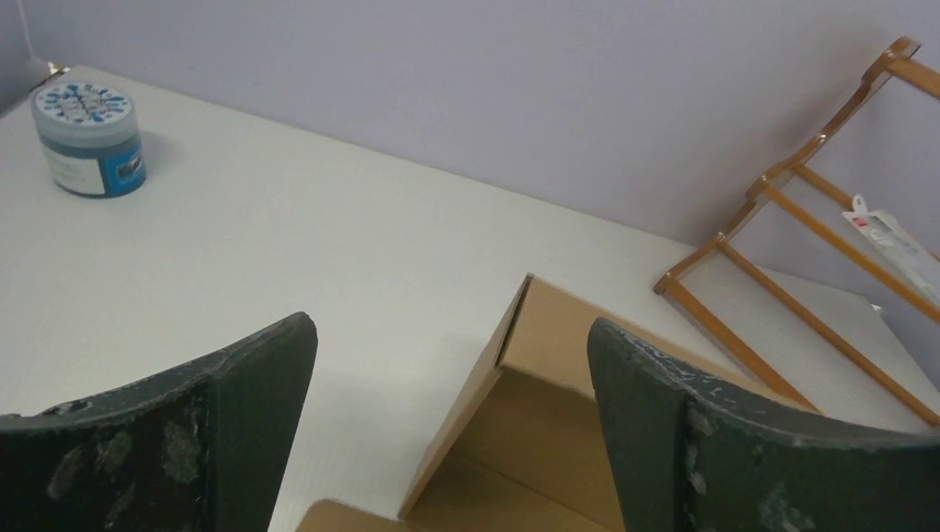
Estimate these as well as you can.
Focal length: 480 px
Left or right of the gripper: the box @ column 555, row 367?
From what I can see, right.
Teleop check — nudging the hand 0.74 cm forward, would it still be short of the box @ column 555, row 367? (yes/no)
yes
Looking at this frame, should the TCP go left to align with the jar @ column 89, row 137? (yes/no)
yes
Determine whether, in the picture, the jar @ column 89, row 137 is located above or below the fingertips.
In the picture, the jar @ column 89, row 137 is above the fingertips.
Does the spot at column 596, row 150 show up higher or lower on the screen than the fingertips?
The spot at column 596, row 150 is higher in the image.
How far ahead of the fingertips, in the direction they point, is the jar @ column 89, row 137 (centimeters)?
I'd say 22.2 cm.
